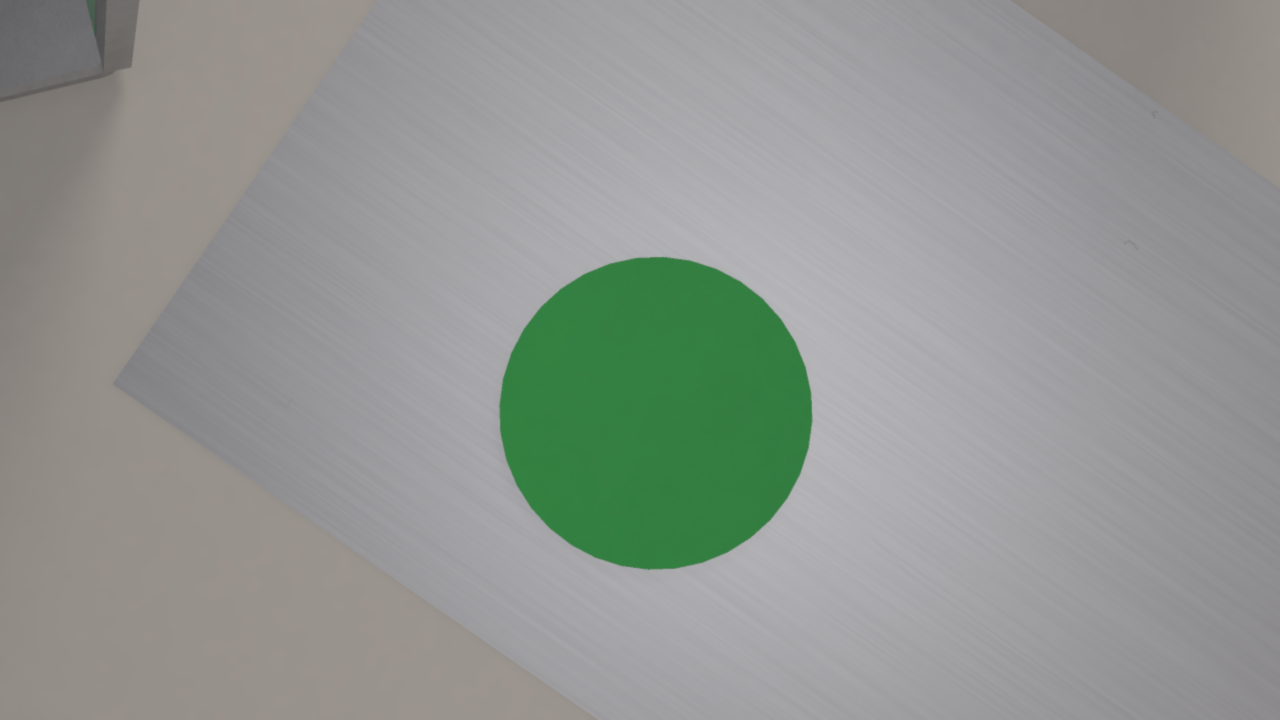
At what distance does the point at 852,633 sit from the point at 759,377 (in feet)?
0.26

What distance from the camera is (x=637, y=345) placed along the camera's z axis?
0.65 metres

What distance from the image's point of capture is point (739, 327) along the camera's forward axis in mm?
654

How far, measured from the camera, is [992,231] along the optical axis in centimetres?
65.8

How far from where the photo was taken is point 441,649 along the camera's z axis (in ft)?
2.17

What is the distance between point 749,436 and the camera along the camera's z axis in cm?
65.5

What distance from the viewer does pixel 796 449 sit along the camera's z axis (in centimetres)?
65.5

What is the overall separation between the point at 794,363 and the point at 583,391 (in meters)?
0.06

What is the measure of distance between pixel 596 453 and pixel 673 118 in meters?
0.10

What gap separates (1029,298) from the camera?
65.8 cm

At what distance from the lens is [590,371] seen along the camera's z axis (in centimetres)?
65.5

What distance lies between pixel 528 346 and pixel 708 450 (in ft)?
0.20

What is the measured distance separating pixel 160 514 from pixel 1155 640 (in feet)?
0.96

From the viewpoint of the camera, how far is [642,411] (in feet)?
2.15

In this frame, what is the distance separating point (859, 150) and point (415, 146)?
0.421ft

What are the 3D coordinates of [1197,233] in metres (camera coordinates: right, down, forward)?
(0.161, -0.037, 0.658)

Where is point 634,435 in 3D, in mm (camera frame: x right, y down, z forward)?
(-2, 22, 655)

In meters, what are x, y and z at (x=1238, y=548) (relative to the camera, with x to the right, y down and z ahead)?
(0.174, 0.055, 0.660)
